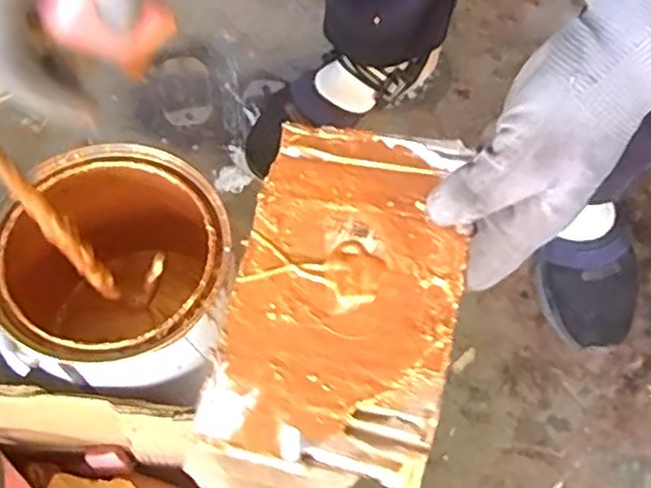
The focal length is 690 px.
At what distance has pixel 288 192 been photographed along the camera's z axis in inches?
14.08

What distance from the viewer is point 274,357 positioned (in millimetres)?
320

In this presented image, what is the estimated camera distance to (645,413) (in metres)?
0.646

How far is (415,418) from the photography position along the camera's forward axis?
11.89 inches

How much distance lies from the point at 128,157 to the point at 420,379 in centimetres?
29.7

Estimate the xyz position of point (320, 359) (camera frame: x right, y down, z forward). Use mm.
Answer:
(-2, 54, 317)

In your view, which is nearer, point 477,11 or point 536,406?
point 536,406

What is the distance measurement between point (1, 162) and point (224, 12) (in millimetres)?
635

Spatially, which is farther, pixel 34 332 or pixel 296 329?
pixel 34 332

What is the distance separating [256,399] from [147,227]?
0.988 ft

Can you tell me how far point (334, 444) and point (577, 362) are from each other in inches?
17.50

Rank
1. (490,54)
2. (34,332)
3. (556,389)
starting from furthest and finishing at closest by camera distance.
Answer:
(490,54) > (556,389) > (34,332)

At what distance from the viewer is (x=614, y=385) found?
2.163ft

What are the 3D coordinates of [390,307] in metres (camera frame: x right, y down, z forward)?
(0.031, 0.030, 0.323)

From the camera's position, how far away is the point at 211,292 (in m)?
0.459

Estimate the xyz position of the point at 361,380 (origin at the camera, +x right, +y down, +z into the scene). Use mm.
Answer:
(16, 62, 311)

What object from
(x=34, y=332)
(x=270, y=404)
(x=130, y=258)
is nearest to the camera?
(x=270, y=404)

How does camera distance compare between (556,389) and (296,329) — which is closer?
(296,329)

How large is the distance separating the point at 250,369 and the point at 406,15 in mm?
440

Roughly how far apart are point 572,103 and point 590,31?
0.033 metres

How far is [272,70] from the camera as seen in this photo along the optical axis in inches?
32.47

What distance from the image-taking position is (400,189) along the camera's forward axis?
352 mm

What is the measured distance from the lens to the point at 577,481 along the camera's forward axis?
616mm
